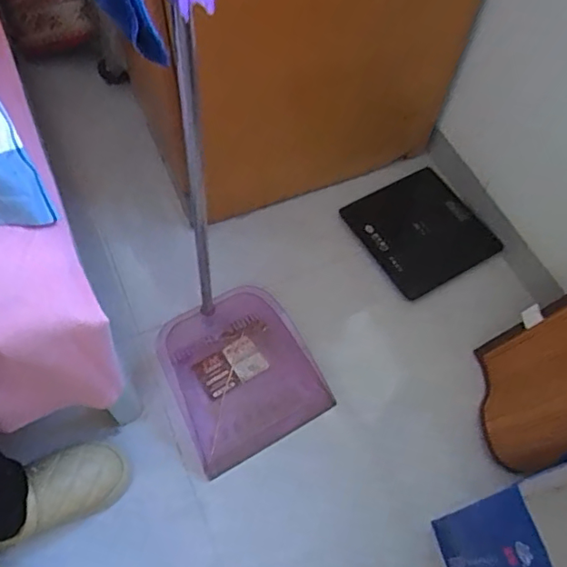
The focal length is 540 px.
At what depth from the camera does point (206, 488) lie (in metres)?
0.922

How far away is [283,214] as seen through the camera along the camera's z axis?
1.225 metres

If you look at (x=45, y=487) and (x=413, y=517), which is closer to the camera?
(x=45, y=487)

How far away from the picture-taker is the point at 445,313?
1.114 meters

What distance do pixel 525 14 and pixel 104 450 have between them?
0.991 meters

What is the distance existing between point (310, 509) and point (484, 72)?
33.92 inches

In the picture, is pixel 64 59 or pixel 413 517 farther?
pixel 64 59

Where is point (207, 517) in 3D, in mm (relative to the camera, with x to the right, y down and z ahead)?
(-126, 389, 904)

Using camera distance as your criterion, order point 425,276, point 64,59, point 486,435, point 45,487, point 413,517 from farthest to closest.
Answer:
point 64,59
point 425,276
point 486,435
point 413,517
point 45,487

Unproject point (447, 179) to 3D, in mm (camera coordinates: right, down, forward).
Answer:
(364, -231, 1208)

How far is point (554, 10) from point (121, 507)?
104.2cm

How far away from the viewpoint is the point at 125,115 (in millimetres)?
1401

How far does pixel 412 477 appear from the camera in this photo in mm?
991

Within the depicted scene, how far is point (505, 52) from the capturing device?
97.0cm

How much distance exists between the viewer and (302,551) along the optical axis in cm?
87.8

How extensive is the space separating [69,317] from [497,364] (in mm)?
752

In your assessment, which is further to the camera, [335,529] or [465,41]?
[465,41]

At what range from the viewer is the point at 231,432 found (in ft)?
3.126

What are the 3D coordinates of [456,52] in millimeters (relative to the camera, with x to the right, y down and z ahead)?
(344, -459, 1080)

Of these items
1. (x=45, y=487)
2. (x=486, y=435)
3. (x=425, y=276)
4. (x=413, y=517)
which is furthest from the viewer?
(x=425, y=276)

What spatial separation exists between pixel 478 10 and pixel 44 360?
935 millimetres

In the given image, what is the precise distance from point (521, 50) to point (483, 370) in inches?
22.84

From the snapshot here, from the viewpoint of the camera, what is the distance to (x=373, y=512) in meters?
0.908
